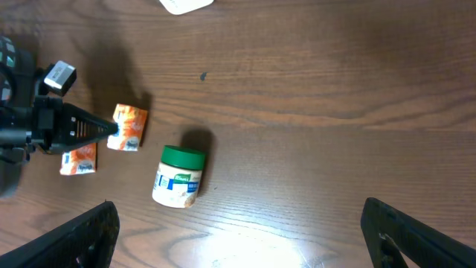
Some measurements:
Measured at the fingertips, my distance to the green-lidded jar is 26.6 cm.
